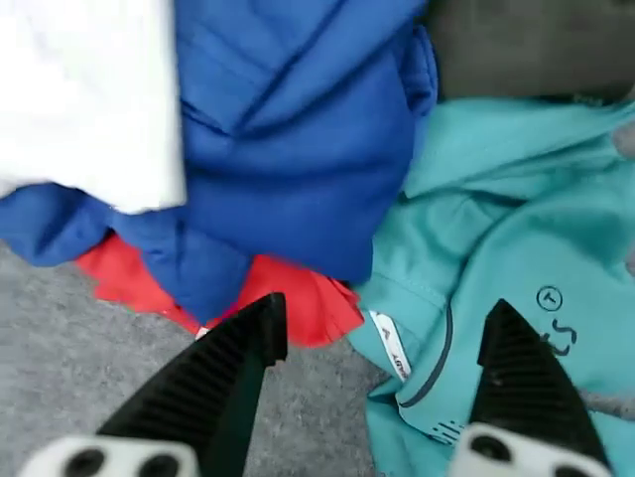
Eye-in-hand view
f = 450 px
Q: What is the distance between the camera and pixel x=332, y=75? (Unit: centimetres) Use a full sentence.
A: From where the picture was taken, pixel x=332, y=75 is about 11.4 centimetres away.
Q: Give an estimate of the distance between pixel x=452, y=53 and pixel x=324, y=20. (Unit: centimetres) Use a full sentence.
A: The distance from pixel x=452, y=53 to pixel x=324, y=20 is 10.0 centimetres.
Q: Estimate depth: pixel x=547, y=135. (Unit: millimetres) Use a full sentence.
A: The depth of pixel x=547, y=135 is 186 millimetres.
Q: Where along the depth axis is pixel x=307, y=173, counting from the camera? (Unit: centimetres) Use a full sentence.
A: The z-distance from the camera to pixel x=307, y=173 is 13.1 centimetres.
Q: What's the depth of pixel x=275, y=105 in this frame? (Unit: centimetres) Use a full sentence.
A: Pixel x=275, y=105 is at a depth of 11.1 centimetres.
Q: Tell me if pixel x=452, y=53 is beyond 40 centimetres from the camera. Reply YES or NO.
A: NO.
